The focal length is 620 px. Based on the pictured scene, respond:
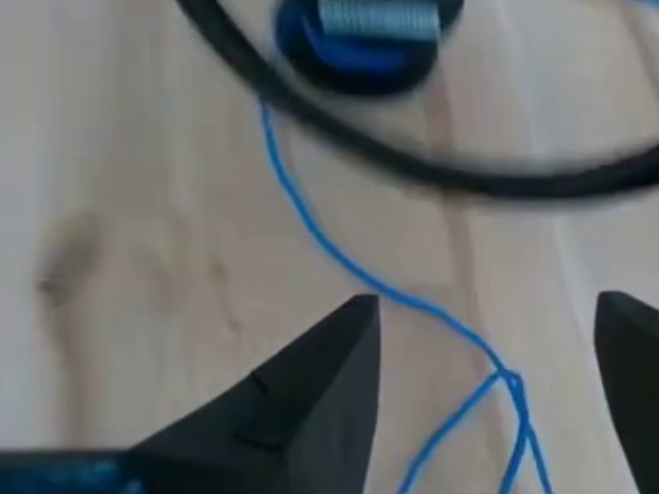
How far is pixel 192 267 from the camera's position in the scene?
8.17 inches

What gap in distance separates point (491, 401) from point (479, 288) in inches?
1.59

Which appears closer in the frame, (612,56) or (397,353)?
(397,353)

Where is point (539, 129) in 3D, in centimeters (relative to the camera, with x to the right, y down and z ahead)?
(9.0, -5.1, 24.9)

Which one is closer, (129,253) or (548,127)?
(129,253)

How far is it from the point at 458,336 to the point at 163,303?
0.320 ft

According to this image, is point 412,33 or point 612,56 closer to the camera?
point 412,33

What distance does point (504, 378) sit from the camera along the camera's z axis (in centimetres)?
20.8

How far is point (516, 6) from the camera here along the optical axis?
0.274m

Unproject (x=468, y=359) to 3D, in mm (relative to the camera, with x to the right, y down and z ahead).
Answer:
(48, 39, 209)

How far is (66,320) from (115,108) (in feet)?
0.248

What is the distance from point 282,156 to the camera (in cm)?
22.7

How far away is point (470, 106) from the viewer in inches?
9.78

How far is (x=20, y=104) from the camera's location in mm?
220

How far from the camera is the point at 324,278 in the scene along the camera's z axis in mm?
212

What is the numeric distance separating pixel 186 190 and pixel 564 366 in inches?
5.78

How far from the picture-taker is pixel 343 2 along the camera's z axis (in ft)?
0.707

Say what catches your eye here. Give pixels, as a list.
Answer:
- thin blue cable (414, 303)
